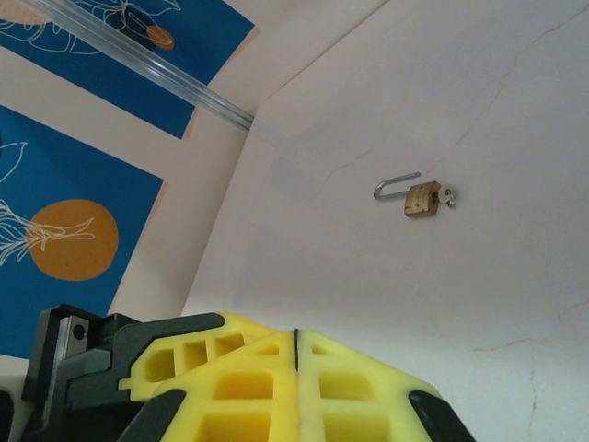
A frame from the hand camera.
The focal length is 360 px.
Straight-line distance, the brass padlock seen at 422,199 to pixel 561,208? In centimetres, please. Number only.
10.1
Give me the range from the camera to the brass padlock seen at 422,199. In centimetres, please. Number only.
30.7
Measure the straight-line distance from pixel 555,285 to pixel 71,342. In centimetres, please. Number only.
25.1
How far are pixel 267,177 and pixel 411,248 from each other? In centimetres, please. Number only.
39.0
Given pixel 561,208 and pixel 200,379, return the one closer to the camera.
pixel 200,379
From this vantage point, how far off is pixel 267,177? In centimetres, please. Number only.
65.8
